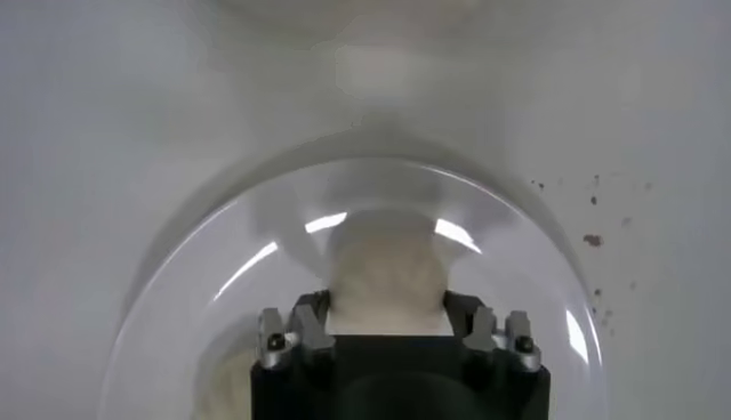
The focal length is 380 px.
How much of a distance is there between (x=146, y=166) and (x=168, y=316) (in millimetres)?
96

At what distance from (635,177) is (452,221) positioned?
0.514 ft

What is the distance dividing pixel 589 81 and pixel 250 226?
0.880ft

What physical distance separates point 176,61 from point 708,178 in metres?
0.406

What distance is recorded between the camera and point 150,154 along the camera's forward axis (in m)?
0.238

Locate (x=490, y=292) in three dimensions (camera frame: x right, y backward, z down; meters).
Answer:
(0.085, -0.262, 0.057)

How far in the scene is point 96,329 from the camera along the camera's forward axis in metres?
0.233

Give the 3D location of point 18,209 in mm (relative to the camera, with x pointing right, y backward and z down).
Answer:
(-215, -228, -1)

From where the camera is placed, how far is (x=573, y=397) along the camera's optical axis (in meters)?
0.269

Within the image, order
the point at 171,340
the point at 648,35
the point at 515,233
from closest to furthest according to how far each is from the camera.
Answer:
the point at 171,340
the point at 515,233
the point at 648,35

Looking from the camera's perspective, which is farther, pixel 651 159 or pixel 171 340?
pixel 651 159

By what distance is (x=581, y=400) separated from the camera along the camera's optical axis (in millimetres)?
269

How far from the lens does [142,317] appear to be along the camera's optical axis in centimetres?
21.6

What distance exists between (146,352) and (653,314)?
0.361m

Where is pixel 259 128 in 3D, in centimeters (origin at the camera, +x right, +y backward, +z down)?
(-7.3, -24.8, -5.5)

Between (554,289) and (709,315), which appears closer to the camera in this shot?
(554,289)

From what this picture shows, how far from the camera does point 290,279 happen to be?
243 mm

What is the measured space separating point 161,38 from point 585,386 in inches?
14.79

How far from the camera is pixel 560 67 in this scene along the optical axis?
27.8 cm

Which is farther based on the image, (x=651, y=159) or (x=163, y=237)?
(x=651, y=159)

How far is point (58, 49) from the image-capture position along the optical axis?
0.231 metres

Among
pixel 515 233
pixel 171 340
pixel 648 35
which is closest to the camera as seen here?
pixel 171 340

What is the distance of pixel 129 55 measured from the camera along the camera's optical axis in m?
0.236
